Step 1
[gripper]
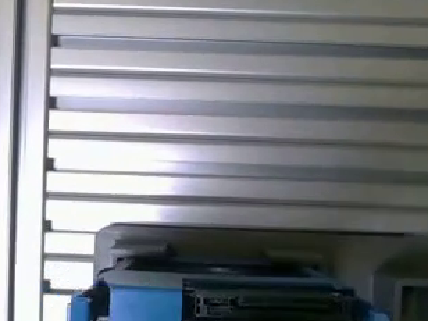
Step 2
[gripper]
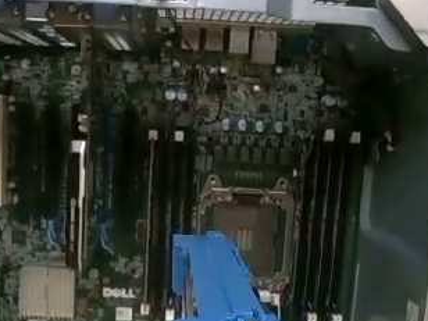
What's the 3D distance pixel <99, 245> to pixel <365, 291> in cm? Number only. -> 21.7
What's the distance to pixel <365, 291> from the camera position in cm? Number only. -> 43.6
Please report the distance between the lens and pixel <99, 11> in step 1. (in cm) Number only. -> 36.9
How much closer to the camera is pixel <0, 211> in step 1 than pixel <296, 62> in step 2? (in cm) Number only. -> 9.3
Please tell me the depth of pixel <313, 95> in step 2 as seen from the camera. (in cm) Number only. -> 44.9
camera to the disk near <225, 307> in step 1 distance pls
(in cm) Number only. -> 20.6
